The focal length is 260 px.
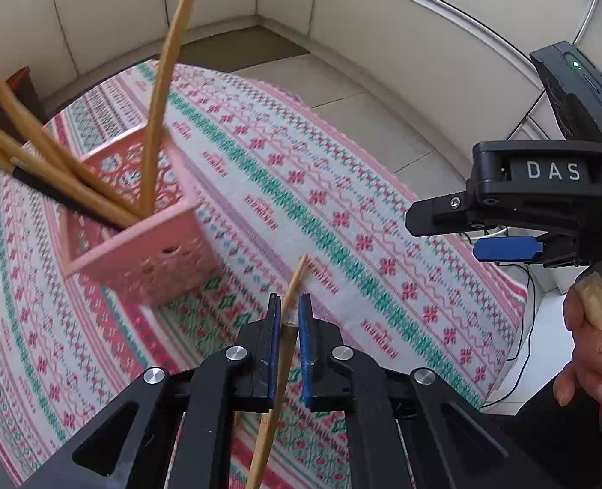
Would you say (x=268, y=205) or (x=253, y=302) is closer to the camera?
(x=253, y=302)

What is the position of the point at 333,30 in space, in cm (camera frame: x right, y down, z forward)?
(11.7, -71.7, 67.0)

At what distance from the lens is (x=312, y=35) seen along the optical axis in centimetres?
75.1

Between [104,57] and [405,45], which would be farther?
[104,57]

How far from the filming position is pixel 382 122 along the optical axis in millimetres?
720

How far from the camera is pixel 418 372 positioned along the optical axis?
6.8cm

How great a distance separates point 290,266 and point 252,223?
0.050 m

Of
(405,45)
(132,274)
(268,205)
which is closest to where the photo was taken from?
(132,274)

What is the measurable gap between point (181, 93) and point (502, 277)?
46.9 cm

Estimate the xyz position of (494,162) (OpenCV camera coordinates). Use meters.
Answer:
(0.086, -0.035, 0.089)

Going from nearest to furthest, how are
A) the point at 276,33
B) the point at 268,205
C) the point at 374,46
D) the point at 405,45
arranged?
the point at 268,205
the point at 405,45
the point at 374,46
the point at 276,33

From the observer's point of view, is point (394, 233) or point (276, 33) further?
point (276, 33)

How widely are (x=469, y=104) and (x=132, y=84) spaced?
71.9cm

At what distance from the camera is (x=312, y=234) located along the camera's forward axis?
0.228 meters

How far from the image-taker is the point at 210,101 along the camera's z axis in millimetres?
290

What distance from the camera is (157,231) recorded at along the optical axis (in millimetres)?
111

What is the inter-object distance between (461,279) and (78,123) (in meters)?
0.518

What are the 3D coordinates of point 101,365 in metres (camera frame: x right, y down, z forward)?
(-0.163, 0.101, 0.154)

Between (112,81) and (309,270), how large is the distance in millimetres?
422

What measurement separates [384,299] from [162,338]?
0.183 m

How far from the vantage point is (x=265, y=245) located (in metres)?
0.218

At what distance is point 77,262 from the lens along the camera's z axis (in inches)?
3.52

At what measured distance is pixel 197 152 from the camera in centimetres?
25.1
